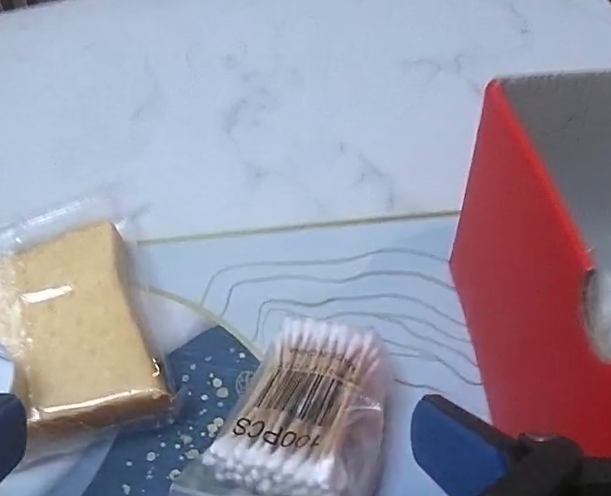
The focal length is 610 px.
between the spot at (103, 300) and the open red box at (537, 273) which is further from camera
[a] the open red box at (537, 273)
[b] the spot at (103, 300)
b

Depth estimate for the spot at (17, 235), please.
[a] 20 centimetres
[b] 29 centimetres
[c] 43 centimetres
b

How far away from the viewer does the spot at (108, 126) sit?
[a] 12 centimetres
[b] 21 centimetres
[c] 37 centimetres
[d] 64 centimetres
c

Along the viewing direction, how far away is the spot at (67, 460)?
[a] 39 centimetres
[b] 23 centimetres
b

does the spot at (171, 39) sit further than 70 centimetres away from the lens
[a] No
[b] Yes
a

i need the depth for the spot at (240, 463)
[a] 20 centimetres
[b] 10 centimetres
a

Could you estimate how far the spot at (284, 360) is from the camera?
[a] 16 centimetres
[b] 32 centimetres
[c] 22 centimetres
[d] 11 centimetres
c

